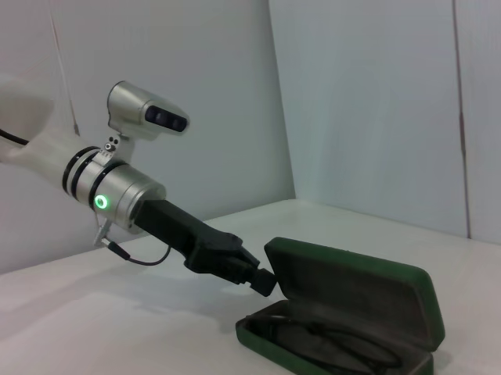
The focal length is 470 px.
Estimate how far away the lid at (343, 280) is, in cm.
39.3
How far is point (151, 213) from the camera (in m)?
0.402
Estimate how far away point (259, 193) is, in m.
0.905
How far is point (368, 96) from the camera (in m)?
0.640
